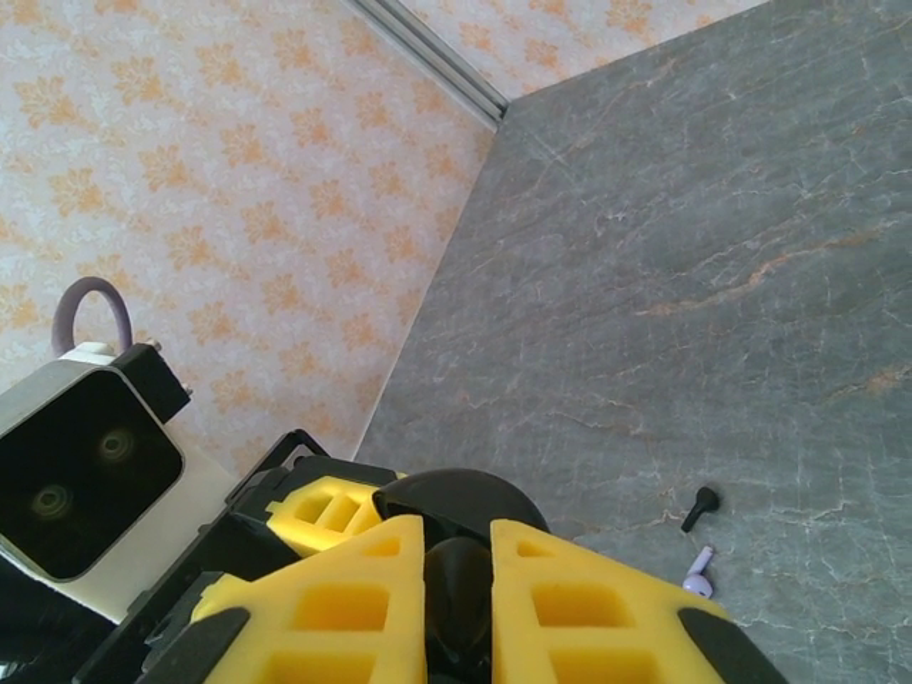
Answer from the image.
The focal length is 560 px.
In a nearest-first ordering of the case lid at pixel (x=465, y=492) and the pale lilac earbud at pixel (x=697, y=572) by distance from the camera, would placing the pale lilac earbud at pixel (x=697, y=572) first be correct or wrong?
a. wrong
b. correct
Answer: a. wrong
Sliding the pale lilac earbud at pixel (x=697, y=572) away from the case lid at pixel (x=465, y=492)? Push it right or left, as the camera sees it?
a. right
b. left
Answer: a. right
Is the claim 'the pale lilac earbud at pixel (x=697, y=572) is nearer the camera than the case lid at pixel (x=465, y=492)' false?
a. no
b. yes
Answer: b. yes
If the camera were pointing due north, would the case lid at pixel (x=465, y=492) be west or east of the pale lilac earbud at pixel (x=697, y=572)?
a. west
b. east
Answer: a. west
